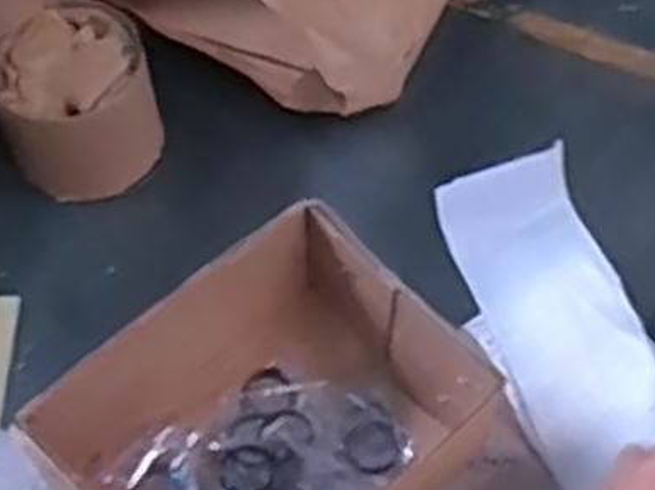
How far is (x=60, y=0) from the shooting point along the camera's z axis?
709 millimetres

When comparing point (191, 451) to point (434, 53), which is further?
point (434, 53)

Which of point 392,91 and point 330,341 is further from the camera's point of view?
point 392,91

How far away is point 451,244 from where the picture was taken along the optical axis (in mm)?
633

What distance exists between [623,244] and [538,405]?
117mm

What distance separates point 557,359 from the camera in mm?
629

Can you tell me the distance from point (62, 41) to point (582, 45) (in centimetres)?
34.0

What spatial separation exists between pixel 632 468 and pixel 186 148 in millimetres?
343

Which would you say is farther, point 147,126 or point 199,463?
point 147,126

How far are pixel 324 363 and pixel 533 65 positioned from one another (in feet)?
0.82

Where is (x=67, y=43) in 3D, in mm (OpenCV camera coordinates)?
(-152, -119, 688)

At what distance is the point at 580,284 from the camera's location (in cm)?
65.0

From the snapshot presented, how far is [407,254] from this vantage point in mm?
721

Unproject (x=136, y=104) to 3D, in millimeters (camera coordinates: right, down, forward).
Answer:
(-111, -83, 685)

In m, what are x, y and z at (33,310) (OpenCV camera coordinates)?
(-0.171, 0.038, 0.690)

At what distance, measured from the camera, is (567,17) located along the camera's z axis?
78.5 cm

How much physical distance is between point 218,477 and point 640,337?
24.4 centimetres

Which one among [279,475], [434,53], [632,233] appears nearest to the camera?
[279,475]

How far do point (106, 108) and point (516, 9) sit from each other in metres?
0.30

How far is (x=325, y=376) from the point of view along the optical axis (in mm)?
658

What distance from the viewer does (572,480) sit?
61.3 centimetres

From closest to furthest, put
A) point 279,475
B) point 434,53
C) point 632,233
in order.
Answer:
point 279,475, point 632,233, point 434,53

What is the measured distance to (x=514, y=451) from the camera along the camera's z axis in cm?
62.8
